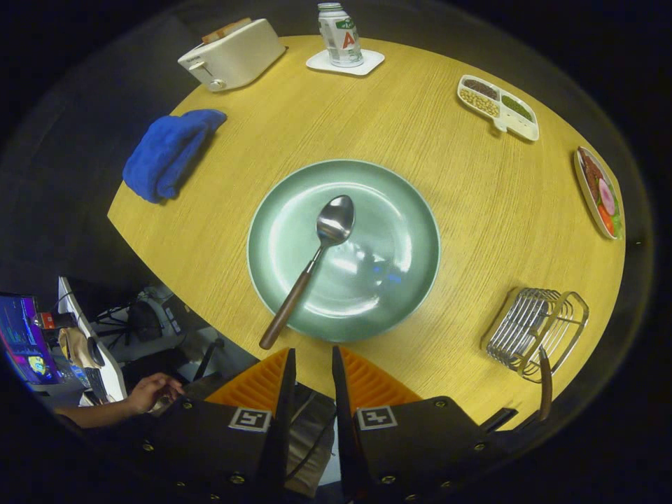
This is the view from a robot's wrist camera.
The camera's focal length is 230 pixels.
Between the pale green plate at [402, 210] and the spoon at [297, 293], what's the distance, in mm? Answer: Around 150 millimetres.
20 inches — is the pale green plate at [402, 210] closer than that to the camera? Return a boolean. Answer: True
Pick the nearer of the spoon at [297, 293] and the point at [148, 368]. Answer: The spoon at [297, 293], by the look of it.
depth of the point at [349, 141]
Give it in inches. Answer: Estimated at 10.6 inches.
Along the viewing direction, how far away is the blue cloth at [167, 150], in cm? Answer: Estimated at 23.4 centimetres.
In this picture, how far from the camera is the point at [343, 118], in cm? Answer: It's roughly 27.2 centimetres from the lens.
